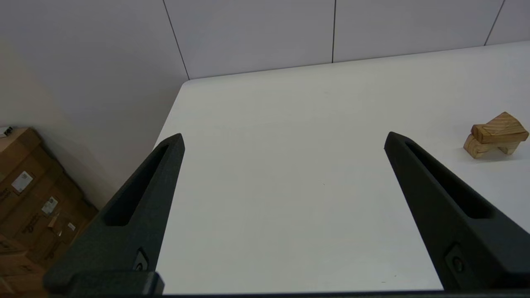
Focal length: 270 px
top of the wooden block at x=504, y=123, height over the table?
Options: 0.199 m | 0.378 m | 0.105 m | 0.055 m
0.055 m
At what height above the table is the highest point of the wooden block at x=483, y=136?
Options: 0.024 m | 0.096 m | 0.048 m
0.048 m
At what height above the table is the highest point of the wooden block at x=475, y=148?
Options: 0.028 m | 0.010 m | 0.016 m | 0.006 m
0.028 m
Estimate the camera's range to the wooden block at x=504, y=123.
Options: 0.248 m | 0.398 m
0.398 m
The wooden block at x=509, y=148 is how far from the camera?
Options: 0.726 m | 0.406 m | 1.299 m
0.406 m
